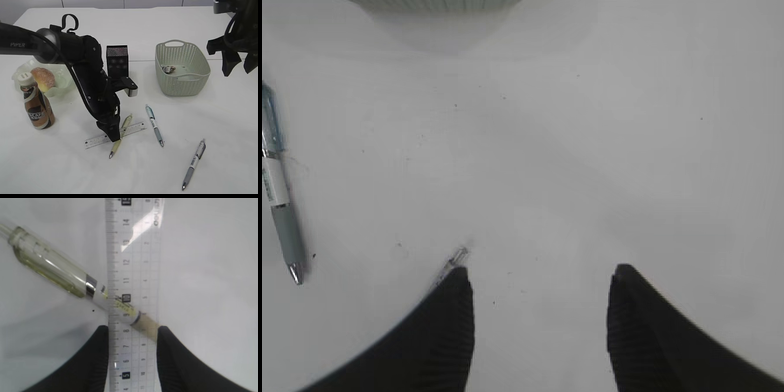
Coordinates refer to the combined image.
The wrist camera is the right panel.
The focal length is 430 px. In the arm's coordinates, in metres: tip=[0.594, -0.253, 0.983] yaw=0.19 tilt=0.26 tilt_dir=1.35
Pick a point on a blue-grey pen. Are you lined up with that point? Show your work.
Blue-grey pen: pixel (280, 215)
Going straight down, the gripper lands at: (506, 173)
Gap right in the image ≈ -0.149 m
Gap up in the image ≈ -0.021 m
Image right, in the arm's axes = (cos(yaw), sin(yaw)) = (cos(0.19), sin(0.19)) = (0.982, 0.189)
Image up, in the arm's axes = (-sin(yaw), cos(yaw)) = (-0.189, 0.982)
Move = gap right · image right + gap up · image up = -0.149 · (0.982, 0.189) + (-0.021) · (-0.189, 0.982) = (-0.142, -0.049) m
Target = tip + move = (0.594, -0.253) + (-0.142, -0.049) = (0.452, -0.302) m
Distance to move = √((-0.142)² + (-0.049)²) = 0.150 m
Lined up (within 0.02 m)? 0.150 ≥ 0.02, so no
